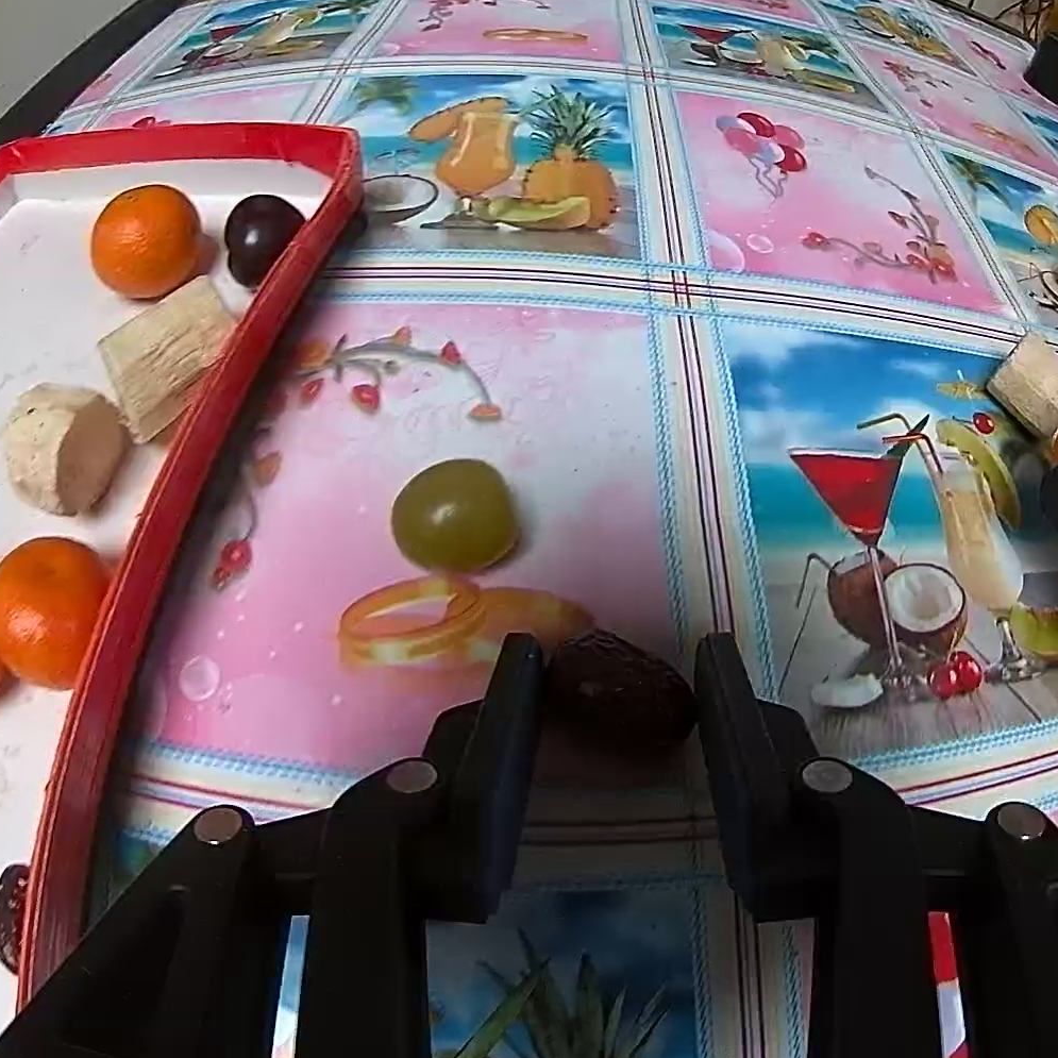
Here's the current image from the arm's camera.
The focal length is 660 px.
Report the depth value at the green grape near <453, 516>. Measure in cm.
=> 12.8 cm
How much is the width of the green grape near <453, 516> (cm)?
=> 2.6 cm
If you stretched a string from the green grape near <453, 516> straight to the red tray near <183, 467>, how long would it be (cm)?
=> 6.0 cm
camera to the dark brown date near <620, 689> distance pls
Measure in cm.
=> 11.1 cm
distance camera the red tray near <183, 467>
Measure in cm.
=> 11.4 cm
